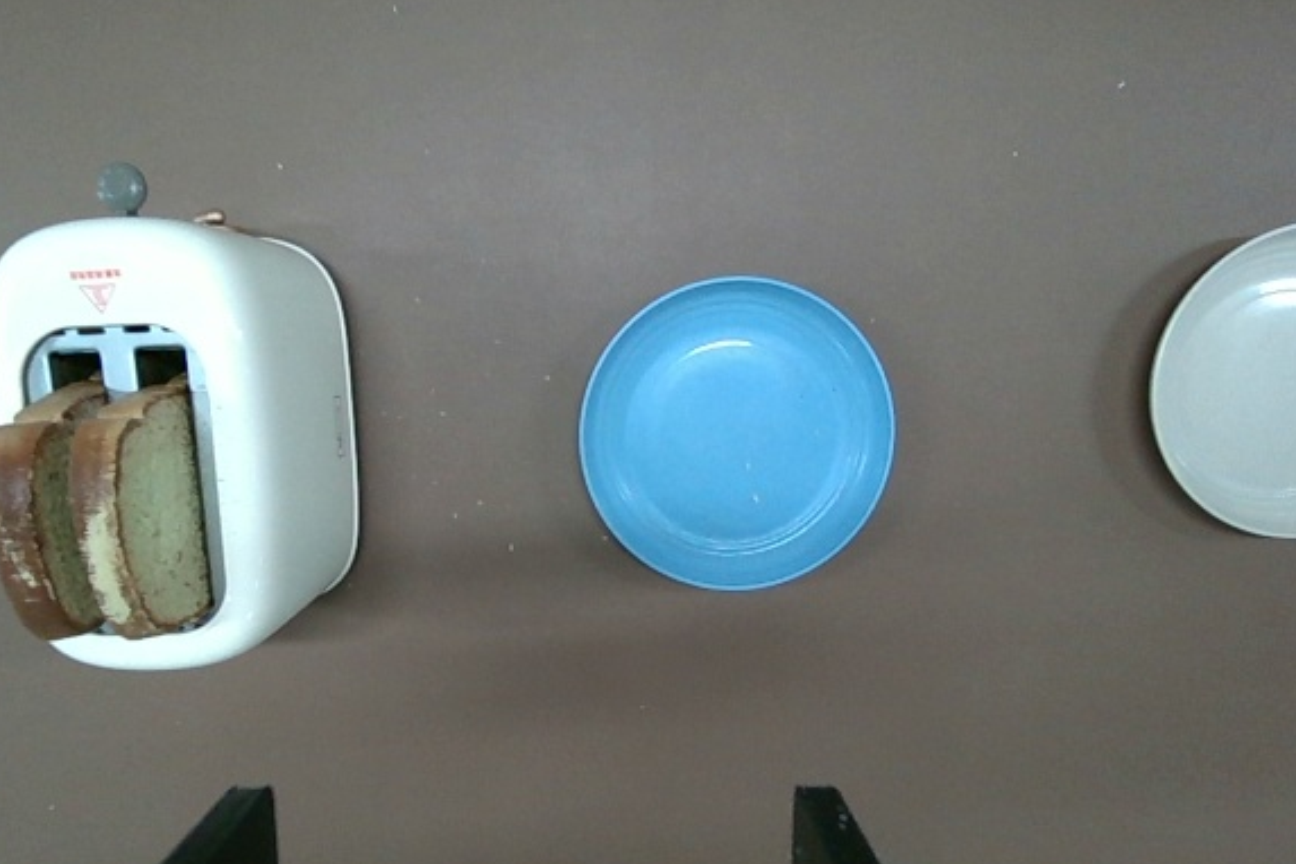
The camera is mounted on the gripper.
Can you estimate how wide the blue plate located at column 738, row 396 actually is?

Somewhere near 0.198 metres.

